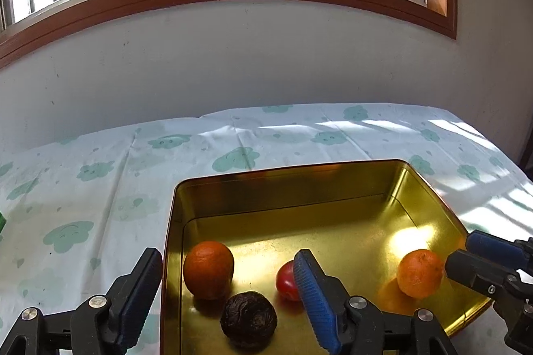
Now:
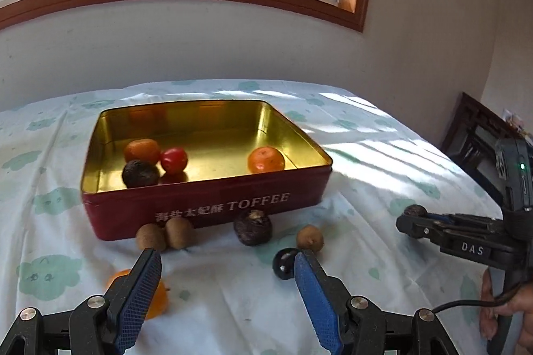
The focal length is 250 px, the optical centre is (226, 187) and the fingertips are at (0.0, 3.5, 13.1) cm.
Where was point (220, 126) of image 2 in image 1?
[343, 195]
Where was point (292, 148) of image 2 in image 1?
[438, 232]
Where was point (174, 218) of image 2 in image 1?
out of view
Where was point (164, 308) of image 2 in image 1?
out of view
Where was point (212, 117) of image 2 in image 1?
[332, 185]
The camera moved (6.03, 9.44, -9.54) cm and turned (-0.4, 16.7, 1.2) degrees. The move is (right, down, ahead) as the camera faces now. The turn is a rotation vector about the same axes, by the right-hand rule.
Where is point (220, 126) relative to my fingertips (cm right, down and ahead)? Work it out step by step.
Same point in image 1: (343, 195)
Lens distortion: small
With the camera's turn undone = (343, 195) rotated by (0.4, -16.7, -1.2) degrees = (263, 191)
Shift in y = 191 - 126 = 65 px
Pixels from centre = 191 - 187 = 4 px
Depth = (focal length * move down - pixels from centre * move ahead) / shift = (250 * 9.44 - 4 * (-9.54)) / 65 = (2360 - (-38.16)) / 65 = 2398.16 / 65 = 36.9 cm
Right of the camera ~ -1.0 cm
Down from the camera ~ -9.2 cm
From the fingertips = (right, down, depth) - fingertips = (-1.0, -9.2, 36.9) - (0.0, 3.5, 13.1) = (-1.0, -12.7, 23.8) cm
Between the fingers? no
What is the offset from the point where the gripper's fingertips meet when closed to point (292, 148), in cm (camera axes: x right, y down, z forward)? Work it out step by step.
Same point in image 1: (438, 232)
Lens distortion: too large to triangulate
Depth ~ 30.8 cm
Right of the camera ~ 8.3 cm
Down from the camera ~ -4.9 cm
From the fingertips = (right, down, depth) - fingertips = (8.3, -4.9, 30.8) - (0.0, 3.5, 13.1) = (8.3, -8.4, 17.7) cm
Between the fingers? no
